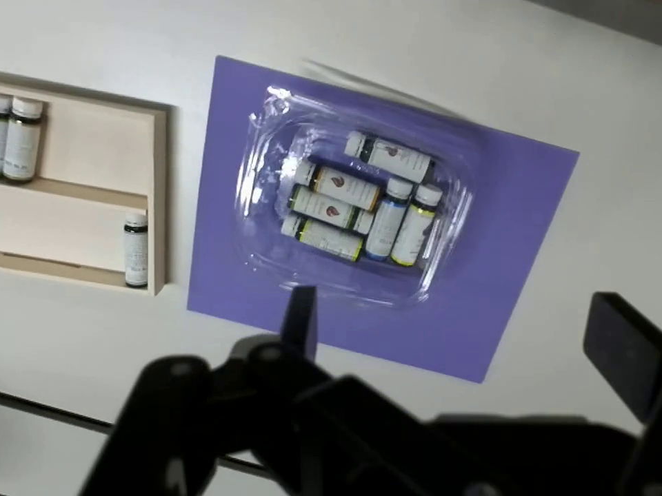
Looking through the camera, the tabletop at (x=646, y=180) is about 45 cm away.
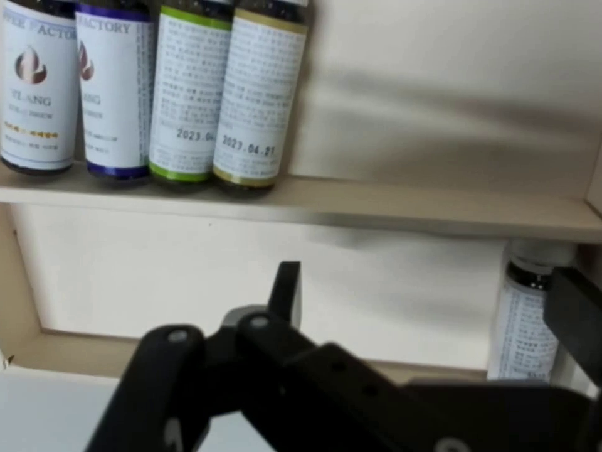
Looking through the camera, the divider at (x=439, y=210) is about 17 cm away.
